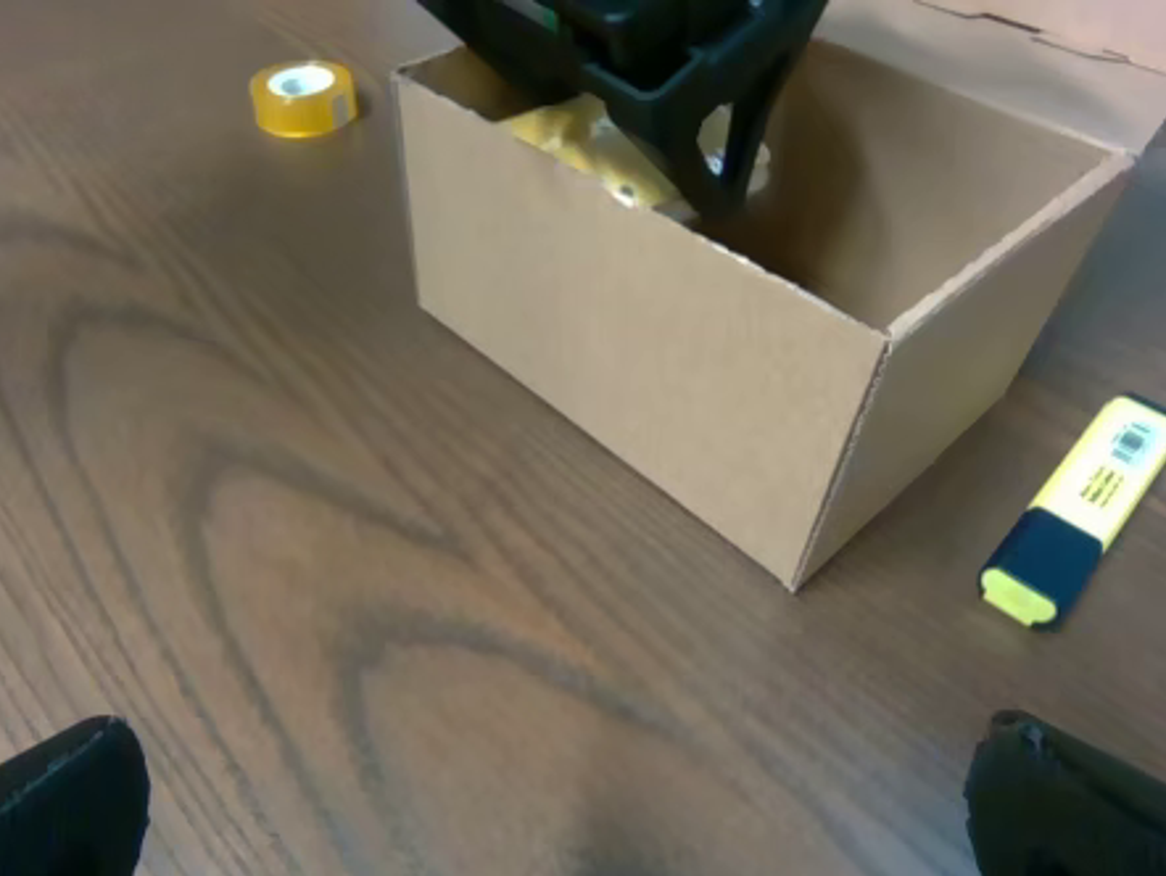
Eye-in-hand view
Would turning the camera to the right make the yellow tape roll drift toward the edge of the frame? yes
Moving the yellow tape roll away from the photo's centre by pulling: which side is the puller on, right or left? left
